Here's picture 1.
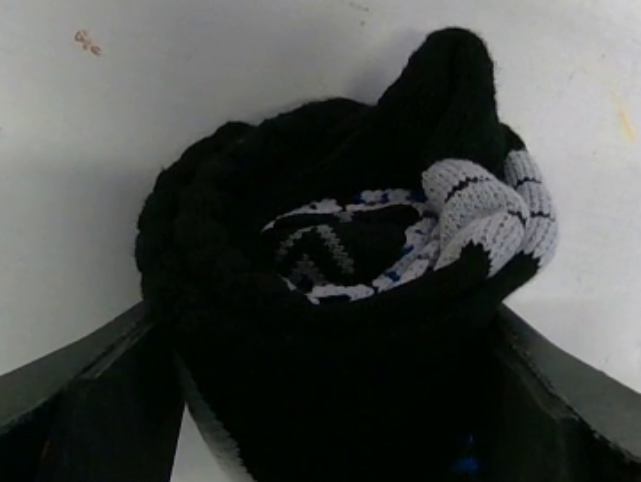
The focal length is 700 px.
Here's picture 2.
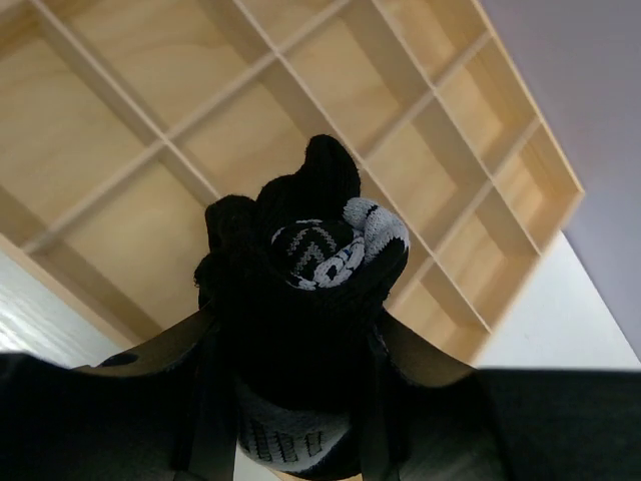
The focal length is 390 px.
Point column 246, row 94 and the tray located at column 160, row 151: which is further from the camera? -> Point column 246, row 94.
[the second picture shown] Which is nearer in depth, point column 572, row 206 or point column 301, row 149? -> Point column 301, row 149 is the nearer one.
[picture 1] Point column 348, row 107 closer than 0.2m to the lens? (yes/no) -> yes
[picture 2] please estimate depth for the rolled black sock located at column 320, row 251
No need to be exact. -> Somewhere near 0.12m.
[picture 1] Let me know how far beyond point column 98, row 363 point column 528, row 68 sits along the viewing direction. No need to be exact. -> Around 0.09m deeper.
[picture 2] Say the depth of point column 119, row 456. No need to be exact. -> Estimated at 0.05m.
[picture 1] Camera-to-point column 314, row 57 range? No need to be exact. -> Around 0.17m.
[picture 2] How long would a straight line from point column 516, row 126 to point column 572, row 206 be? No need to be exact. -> The distance is about 0.12m.
